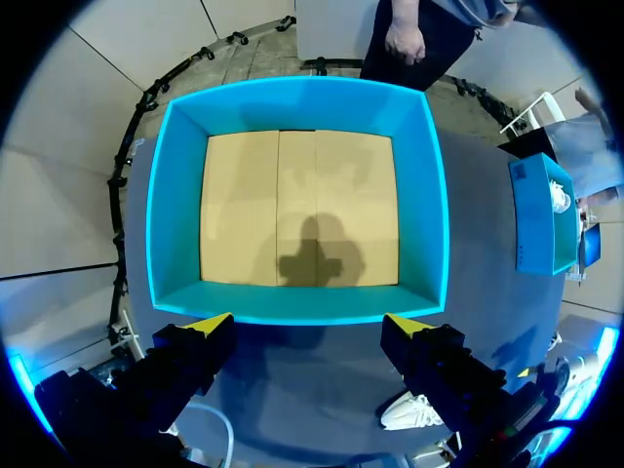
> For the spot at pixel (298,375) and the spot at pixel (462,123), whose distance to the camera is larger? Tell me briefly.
The spot at pixel (462,123) is deeper.
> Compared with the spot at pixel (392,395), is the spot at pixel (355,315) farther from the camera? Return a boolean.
false
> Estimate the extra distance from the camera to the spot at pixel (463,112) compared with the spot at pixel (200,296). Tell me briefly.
It's 89.4cm farther away.
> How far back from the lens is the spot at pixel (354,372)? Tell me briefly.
Around 34.4cm.
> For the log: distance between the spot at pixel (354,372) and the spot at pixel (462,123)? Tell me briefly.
It's about 187.4cm.
